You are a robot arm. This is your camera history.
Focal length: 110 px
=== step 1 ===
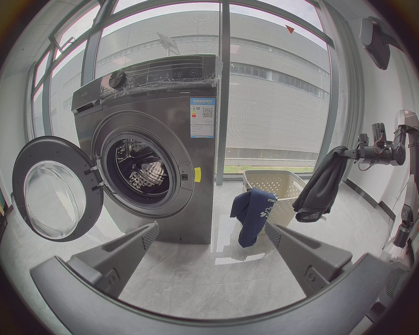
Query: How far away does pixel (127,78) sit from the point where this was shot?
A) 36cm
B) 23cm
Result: B)
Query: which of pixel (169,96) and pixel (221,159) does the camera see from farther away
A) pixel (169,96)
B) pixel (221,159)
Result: B)
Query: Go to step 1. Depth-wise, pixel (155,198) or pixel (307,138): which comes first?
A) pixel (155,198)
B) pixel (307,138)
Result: A)
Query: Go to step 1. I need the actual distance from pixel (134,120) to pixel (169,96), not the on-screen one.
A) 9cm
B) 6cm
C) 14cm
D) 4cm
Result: C)
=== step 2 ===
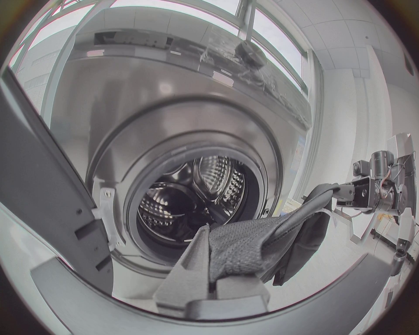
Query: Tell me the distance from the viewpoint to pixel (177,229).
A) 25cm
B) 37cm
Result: B)
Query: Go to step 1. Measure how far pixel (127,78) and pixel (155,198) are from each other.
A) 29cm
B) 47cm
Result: B)
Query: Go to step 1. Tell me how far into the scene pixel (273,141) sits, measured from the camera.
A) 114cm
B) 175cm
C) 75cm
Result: A)
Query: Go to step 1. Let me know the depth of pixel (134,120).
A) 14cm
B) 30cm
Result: B)
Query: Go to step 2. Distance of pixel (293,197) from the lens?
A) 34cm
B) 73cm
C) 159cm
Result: C)
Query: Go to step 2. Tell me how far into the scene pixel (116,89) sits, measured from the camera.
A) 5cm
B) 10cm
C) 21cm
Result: B)
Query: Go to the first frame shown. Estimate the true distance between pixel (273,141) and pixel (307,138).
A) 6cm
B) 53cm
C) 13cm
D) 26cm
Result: B)
